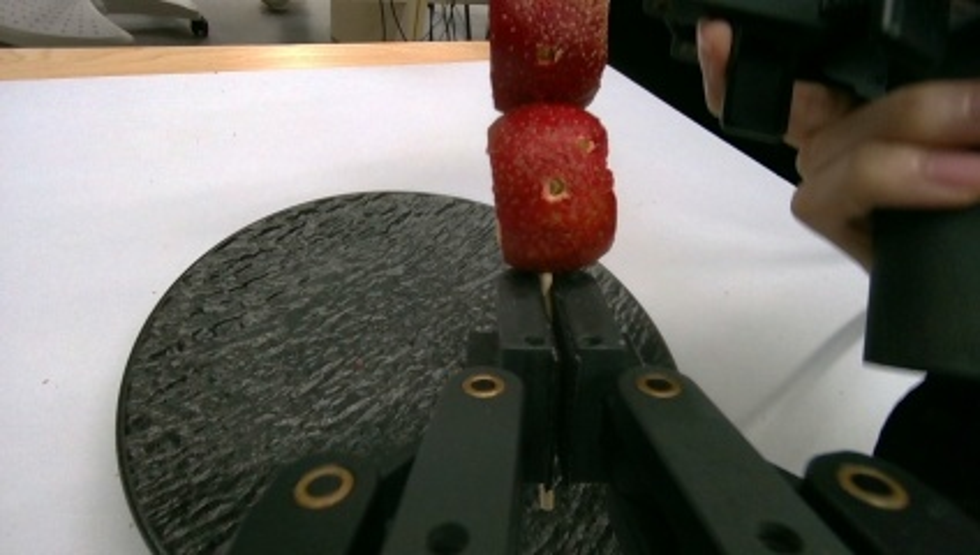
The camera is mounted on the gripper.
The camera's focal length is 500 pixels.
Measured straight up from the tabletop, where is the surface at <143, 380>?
0.9 in
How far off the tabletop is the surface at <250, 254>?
0.8 in
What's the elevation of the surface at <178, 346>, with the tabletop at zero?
0.8 in
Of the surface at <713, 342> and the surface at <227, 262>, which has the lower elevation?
the surface at <713, 342>
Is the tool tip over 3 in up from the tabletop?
yes
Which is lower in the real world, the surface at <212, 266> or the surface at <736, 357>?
the surface at <736, 357>
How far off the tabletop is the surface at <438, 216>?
0.7 in
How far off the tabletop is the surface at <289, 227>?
0.8 in
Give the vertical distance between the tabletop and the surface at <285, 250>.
0.7 in
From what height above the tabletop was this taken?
7.1 in
